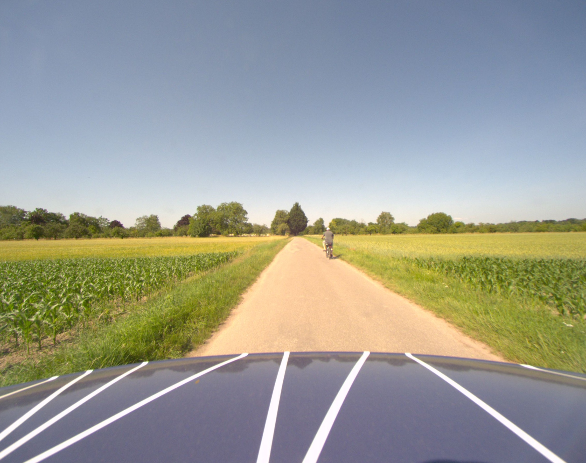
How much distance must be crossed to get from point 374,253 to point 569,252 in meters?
13.8

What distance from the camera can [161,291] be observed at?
25.3 feet

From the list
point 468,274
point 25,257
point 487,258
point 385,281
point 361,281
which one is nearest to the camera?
point 385,281

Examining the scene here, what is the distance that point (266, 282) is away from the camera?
7.93 meters

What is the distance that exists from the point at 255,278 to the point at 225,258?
6.08 metres

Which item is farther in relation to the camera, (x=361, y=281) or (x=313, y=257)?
(x=313, y=257)

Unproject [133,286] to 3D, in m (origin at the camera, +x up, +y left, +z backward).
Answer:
(-1.70, 4.96, -7.19)

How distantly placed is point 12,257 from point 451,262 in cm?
3484

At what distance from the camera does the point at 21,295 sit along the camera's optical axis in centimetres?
651

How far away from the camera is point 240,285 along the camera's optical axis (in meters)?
6.70

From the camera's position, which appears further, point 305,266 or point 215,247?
point 215,247

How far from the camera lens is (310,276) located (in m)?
8.54

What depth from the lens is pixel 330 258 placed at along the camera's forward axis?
13.0 meters

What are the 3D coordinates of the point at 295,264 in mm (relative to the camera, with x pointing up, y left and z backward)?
(-1658, -116, -12041)

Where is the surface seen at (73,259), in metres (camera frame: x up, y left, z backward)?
(-2.40, 18.64, -19.51)

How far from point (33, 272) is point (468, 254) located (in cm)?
2402

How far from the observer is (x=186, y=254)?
813 inches

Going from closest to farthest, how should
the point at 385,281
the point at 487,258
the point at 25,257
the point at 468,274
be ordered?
the point at 385,281, the point at 468,274, the point at 487,258, the point at 25,257

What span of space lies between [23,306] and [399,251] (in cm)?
1762

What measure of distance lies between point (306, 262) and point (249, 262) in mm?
3021

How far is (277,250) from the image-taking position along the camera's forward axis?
18814 millimetres

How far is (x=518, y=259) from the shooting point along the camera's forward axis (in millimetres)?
14896
